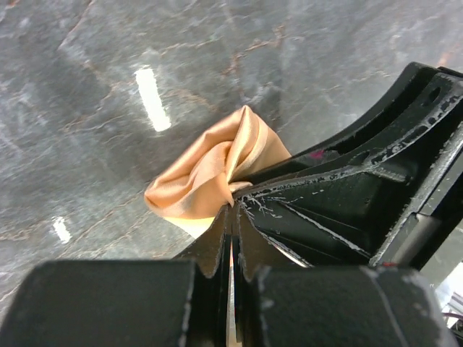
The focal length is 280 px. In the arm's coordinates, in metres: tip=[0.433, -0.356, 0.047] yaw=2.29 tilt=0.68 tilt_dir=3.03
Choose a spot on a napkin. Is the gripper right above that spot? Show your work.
Napkin: pixel (210, 170)
Going straight down, the gripper lands at: (205, 185)
Offset right in the image ≈ -0.008 m
Offset up in the image ≈ 0.023 m
Image right, in the arm's axes = (cos(yaw), sin(yaw)) = (cos(2.29), sin(2.29)) = (-0.659, 0.752)
Image up, in the arm's axes = (-sin(yaw), cos(yaw)) = (-0.752, -0.659)
Move = offset right * image right + offset up * image up = -0.008 * (-0.659, 0.752) + 0.023 * (-0.752, -0.659) = (-0.012, -0.021) m
Target = tip + move = (0.433, -0.356) + (-0.012, -0.021) = (0.421, -0.377) m
Length of the move = sqrt((-0.012)^2 + (-0.021)^2) = 0.024 m
Lined up (within 0.02 m)? 0.024 >= 0.02, so no
